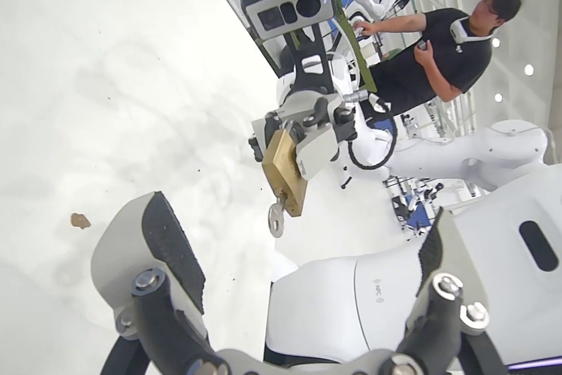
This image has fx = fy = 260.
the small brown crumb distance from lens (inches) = 7.6
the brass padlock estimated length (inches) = 2.0
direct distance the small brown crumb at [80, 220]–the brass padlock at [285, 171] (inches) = 6.8
